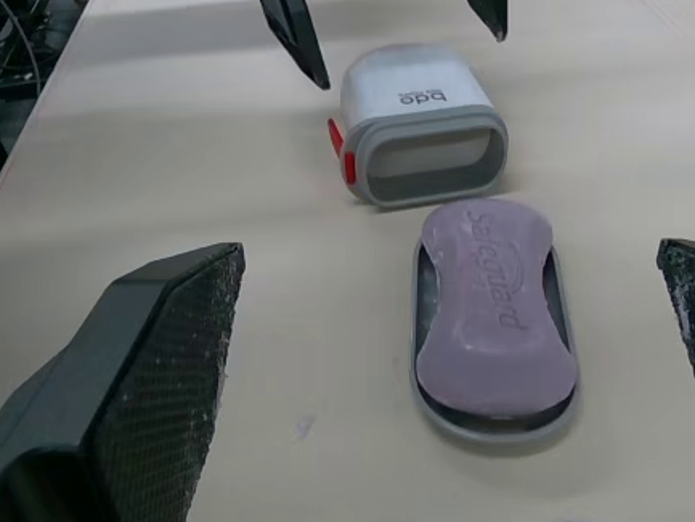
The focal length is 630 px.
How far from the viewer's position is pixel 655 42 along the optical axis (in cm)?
36.9

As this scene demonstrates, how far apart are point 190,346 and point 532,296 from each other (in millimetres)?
147

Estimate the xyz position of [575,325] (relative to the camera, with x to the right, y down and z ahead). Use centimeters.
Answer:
(8.6, 2.4, 23.4)

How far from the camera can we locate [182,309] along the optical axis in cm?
7.8

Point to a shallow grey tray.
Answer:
(430, 310)

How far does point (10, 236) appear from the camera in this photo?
0.29 meters

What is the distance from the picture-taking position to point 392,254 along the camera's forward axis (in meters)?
0.27

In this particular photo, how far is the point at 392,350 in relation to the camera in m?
0.23

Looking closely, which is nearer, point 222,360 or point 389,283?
point 222,360

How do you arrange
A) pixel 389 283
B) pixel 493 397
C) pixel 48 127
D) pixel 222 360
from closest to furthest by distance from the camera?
pixel 222 360
pixel 493 397
pixel 389 283
pixel 48 127

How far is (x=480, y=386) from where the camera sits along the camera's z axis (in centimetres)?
18.7

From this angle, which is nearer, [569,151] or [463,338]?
[463,338]

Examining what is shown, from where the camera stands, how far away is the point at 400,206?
0.925 ft

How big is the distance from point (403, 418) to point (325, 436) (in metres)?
0.03

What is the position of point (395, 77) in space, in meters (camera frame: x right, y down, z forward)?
(0.021, -0.081, 0.273)

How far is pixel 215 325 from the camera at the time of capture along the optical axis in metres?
0.09

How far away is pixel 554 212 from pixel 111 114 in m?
0.25

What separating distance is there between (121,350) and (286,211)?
223mm
